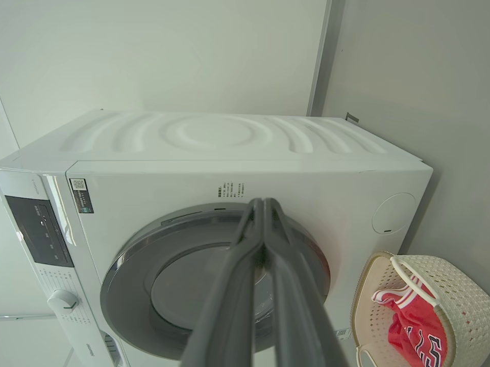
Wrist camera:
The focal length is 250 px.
Find the true width of the white dial.
2.0 inches
Could you check which is nearer to the camera, the white dial or the basket?
The basket
